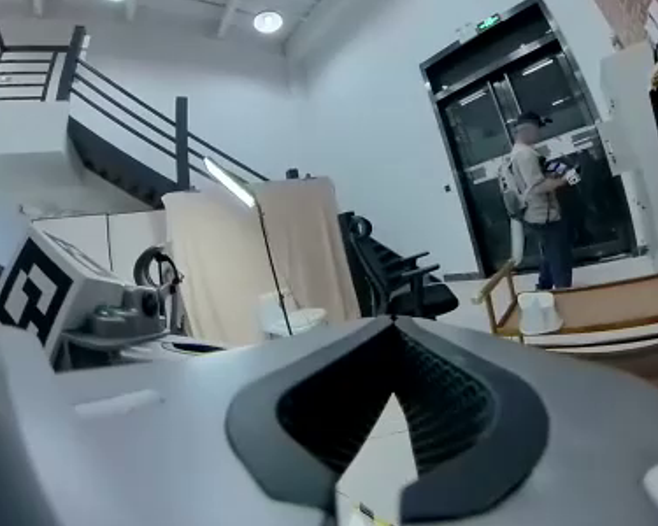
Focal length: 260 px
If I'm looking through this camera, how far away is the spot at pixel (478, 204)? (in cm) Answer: 315.2 cm
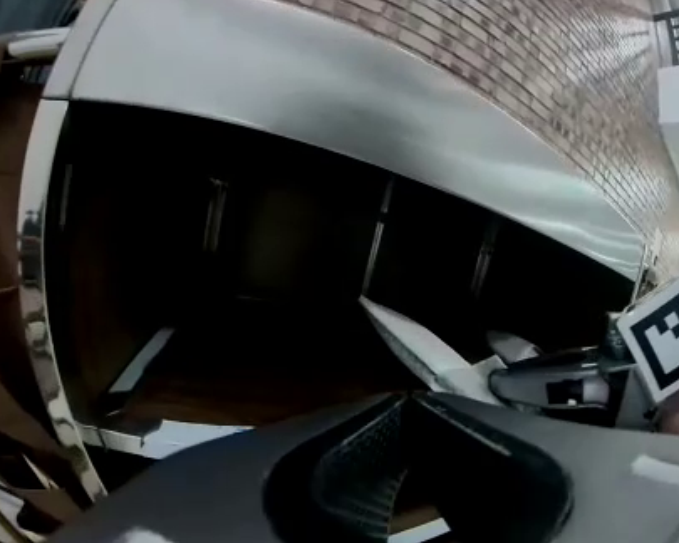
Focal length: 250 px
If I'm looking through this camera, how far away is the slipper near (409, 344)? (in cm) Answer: 24.8 cm
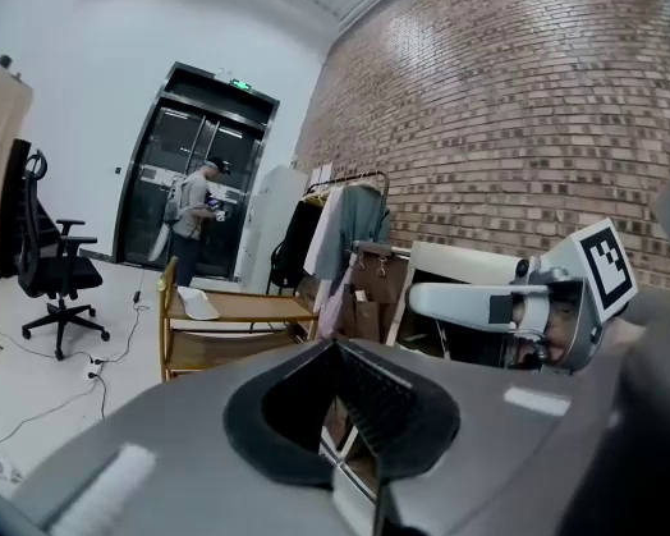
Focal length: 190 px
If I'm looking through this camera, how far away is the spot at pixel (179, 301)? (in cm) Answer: 65.0 cm
